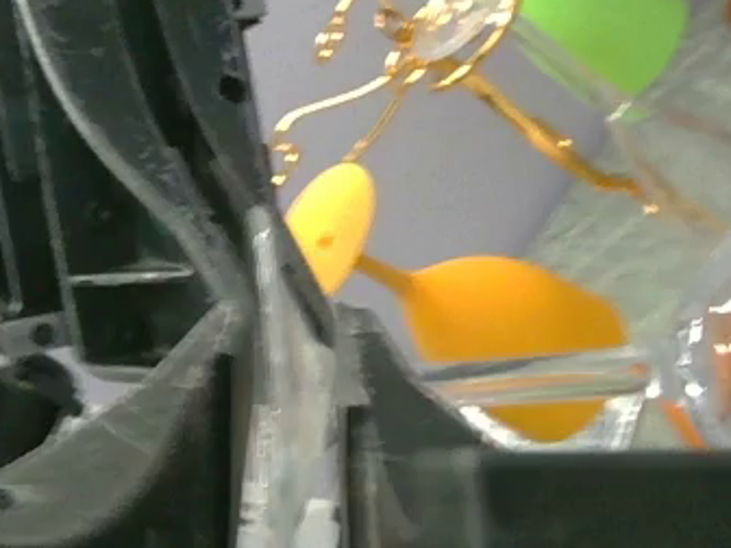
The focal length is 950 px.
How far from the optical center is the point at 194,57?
0.222 metres

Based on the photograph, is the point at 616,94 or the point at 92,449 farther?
the point at 616,94

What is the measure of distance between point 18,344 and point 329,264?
0.191 m

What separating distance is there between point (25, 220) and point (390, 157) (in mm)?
652

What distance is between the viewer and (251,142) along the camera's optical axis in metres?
0.214

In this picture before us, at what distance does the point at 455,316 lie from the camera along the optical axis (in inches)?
17.63

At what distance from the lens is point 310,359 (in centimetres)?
17.2

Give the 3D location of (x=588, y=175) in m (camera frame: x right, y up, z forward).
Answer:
(0.116, 0.052, 0.493)

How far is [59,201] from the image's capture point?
0.731 ft

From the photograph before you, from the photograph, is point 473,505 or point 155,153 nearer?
point 473,505

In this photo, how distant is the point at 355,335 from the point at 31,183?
14.1 centimetres

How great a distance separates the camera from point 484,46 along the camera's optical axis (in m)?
0.359

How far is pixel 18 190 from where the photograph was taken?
233 millimetres

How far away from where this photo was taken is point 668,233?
0.754 m

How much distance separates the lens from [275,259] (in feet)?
0.600

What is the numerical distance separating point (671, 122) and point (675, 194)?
40 millimetres

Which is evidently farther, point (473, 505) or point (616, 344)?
point (616, 344)

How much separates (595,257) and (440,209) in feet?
0.509

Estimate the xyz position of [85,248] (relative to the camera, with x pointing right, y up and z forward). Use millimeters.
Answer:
(-67, 6, 225)

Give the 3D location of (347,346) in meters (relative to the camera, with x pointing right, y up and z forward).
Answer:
(-0.002, -0.009, 0.117)

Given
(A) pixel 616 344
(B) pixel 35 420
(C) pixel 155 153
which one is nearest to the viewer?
(C) pixel 155 153

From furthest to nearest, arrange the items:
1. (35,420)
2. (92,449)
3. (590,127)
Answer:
(590,127) → (35,420) → (92,449)

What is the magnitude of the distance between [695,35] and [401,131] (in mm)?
282
